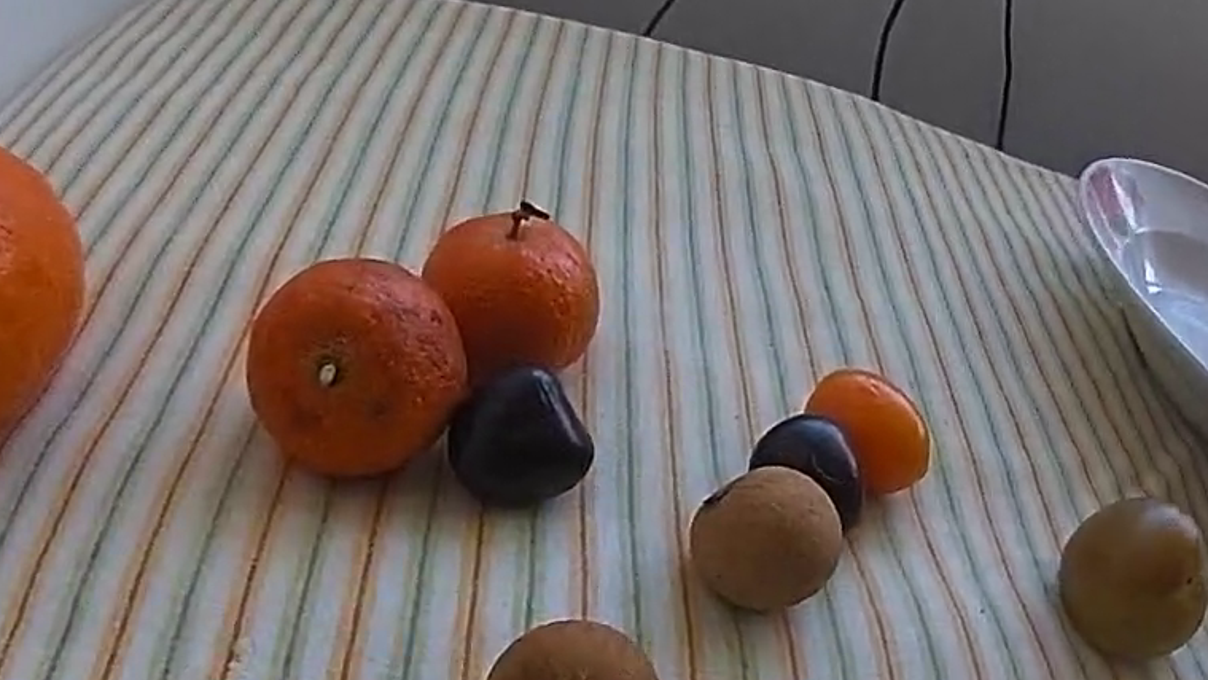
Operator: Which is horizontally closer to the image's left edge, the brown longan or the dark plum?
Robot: the dark plum
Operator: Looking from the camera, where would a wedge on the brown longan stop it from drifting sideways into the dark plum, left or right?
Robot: left
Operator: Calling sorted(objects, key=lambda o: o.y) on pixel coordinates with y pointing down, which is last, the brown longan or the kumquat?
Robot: the brown longan
